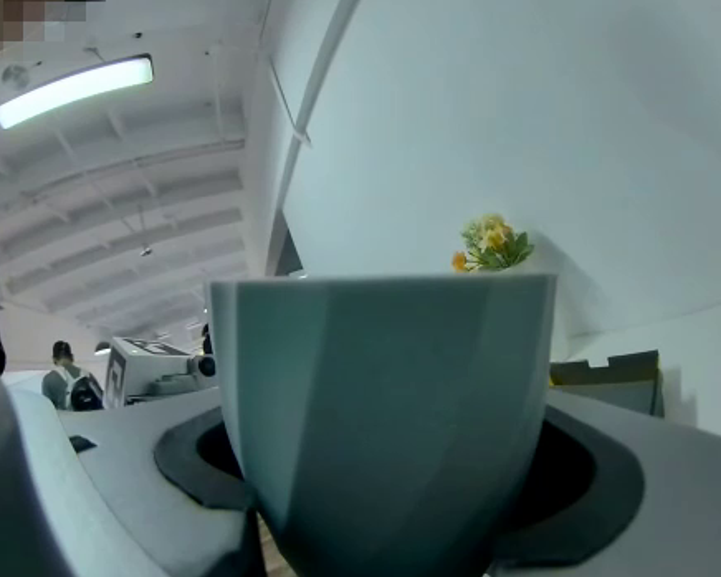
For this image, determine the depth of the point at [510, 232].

43.8 centimetres

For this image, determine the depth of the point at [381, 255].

107.8 centimetres

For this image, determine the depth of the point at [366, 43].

66.5 centimetres

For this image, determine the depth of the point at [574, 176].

35.6 centimetres

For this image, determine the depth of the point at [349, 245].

130.5 centimetres

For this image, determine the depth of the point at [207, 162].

296.5 centimetres

